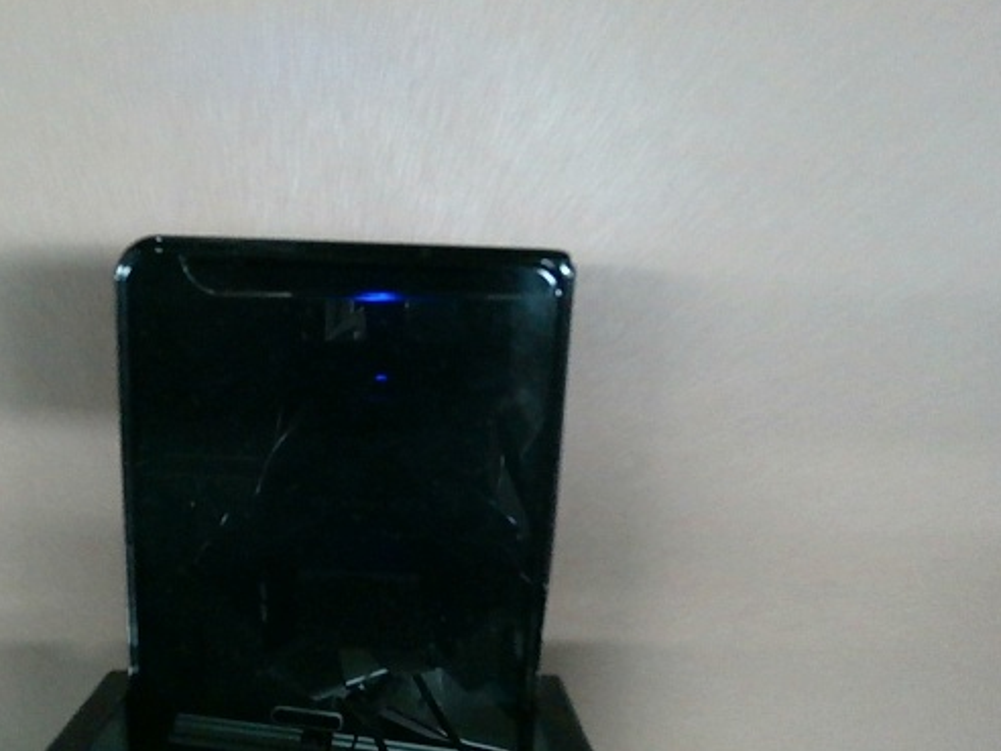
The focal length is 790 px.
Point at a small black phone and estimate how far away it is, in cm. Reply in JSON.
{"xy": [342, 408], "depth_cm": 12.3}
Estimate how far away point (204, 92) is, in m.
0.138
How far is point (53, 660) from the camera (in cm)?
16.0
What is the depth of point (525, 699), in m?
0.132
